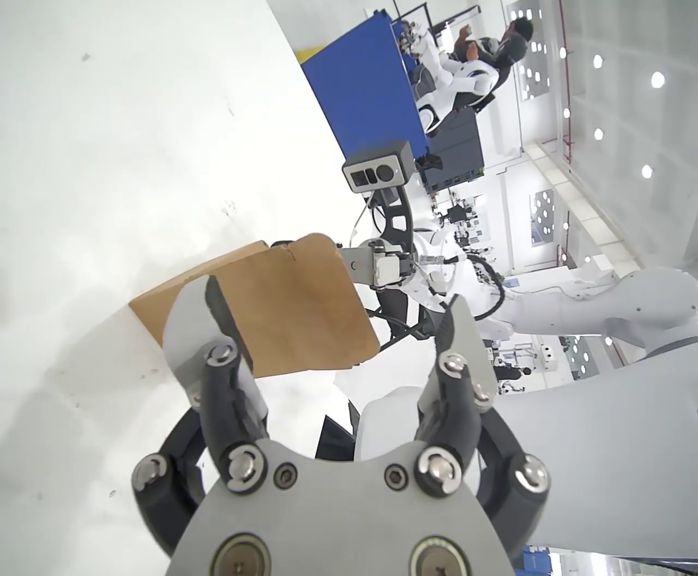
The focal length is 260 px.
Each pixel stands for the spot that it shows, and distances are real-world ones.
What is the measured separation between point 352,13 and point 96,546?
17.435 feet

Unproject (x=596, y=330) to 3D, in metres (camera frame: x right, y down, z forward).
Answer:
(0.452, 0.062, 0.434)

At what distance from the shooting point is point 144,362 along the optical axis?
0.637 ft

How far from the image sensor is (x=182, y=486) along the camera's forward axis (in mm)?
68

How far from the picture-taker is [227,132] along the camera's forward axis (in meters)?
0.311

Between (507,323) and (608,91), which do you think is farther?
(608,91)

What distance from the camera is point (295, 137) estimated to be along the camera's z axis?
447 mm

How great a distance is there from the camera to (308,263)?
160 millimetres

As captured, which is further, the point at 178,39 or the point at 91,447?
the point at 178,39

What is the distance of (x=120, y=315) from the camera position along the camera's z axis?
18.6 centimetres

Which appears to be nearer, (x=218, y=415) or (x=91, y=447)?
(x=218, y=415)

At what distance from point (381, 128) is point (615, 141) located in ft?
19.740

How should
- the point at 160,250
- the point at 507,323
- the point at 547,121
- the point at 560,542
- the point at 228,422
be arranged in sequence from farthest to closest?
the point at 547,121
the point at 507,323
the point at 560,542
the point at 160,250
the point at 228,422

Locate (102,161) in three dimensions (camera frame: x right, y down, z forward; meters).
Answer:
(-0.185, -0.104, 0.191)

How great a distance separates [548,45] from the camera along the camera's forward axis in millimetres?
4728

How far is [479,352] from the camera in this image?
0.094m

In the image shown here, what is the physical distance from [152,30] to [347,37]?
4.064ft

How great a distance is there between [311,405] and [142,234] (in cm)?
27.9

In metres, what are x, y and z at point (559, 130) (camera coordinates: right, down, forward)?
(5.111, -3.816, 5.660)

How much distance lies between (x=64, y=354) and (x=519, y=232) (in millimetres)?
7536

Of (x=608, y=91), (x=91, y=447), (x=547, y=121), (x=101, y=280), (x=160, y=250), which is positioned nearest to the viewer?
(x=91, y=447)

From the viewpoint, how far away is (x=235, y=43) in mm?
348

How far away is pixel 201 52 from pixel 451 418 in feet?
1.443
